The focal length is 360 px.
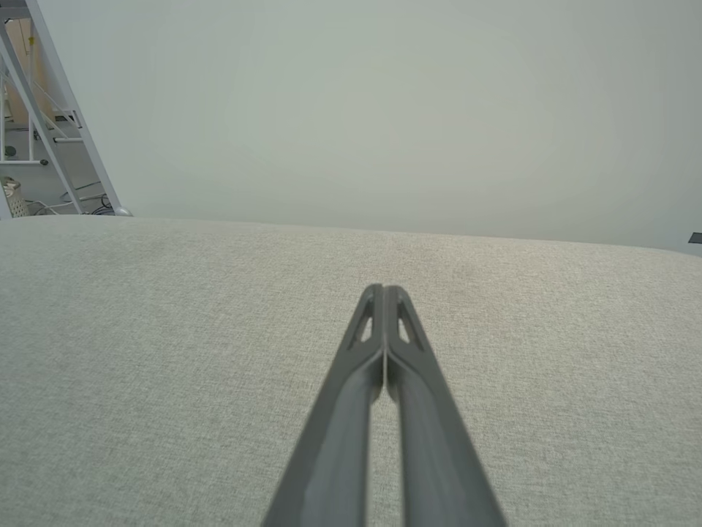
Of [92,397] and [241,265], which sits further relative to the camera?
[241,265]

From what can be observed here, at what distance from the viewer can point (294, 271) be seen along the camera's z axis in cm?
37.1

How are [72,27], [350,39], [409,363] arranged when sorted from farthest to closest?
[72,27], [350,39], [409,363]

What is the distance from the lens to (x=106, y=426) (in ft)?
0.783

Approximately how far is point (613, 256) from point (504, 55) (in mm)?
314

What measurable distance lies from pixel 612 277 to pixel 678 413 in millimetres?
164

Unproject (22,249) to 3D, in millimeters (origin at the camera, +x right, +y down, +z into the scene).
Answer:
(-407, -18, 452)

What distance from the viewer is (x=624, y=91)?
471 mm

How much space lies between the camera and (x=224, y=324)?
0.308 meters

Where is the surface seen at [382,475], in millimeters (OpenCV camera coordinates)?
(18, 120, 202)

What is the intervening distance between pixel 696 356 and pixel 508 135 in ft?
1.304

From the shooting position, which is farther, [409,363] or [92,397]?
[92,397]

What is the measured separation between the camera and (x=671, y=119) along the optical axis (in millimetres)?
474

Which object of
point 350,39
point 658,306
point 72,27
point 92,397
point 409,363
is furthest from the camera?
point 72,27

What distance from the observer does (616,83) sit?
0.469 metres

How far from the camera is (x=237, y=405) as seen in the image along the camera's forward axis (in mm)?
244

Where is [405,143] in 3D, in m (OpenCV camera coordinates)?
(0.092, -0.200, 0.593)

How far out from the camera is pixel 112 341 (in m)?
0.299

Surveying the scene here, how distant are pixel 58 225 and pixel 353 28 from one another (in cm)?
50.8

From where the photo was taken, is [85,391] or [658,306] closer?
[85,391]

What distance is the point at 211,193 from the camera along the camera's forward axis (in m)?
0.758

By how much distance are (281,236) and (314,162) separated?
0.255 m

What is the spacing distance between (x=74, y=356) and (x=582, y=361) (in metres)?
0.393
